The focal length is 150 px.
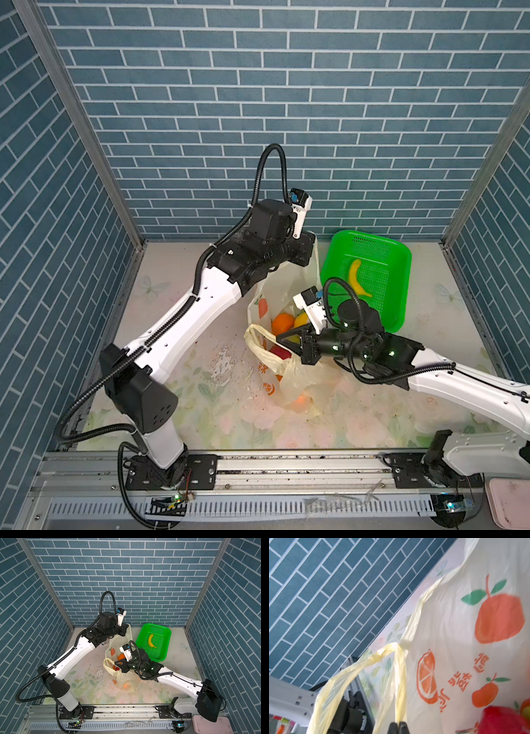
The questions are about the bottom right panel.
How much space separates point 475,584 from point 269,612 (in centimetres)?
60.6

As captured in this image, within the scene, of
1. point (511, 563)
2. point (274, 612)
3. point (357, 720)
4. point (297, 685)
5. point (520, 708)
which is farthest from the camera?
point (297, 685)

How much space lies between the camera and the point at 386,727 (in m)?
0.172

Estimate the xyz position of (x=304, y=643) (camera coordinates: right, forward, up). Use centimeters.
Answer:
(-37.2, 57.2, -2.9)

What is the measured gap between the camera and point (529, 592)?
16.0cm

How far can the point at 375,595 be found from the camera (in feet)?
2.062

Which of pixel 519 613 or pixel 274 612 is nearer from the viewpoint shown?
pixel 519 613

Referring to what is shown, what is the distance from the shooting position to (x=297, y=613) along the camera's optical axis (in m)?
0.523

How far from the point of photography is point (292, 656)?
56.8cm

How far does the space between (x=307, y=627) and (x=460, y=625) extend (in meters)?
0.568

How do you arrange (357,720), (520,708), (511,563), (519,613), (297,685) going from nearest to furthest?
(511,563) → (519,613) → (520,708) → (357,720) → (297,685)

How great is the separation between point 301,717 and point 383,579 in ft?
1.708

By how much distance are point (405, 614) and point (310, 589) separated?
34.8 centimetres

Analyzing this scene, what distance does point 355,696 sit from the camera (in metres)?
0.499

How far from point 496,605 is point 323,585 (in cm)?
53.8

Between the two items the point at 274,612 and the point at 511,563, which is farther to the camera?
the point at 274,612

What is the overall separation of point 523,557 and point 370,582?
529mm

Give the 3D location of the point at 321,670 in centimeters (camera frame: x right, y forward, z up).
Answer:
(-34.7, 64.4, -14.6)

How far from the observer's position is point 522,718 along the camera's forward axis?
0.187 meters

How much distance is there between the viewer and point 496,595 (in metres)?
0.163

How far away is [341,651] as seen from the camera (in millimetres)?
654

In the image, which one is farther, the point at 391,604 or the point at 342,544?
the point at 391,604

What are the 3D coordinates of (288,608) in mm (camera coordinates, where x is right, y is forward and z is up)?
(-382, 506, 87)
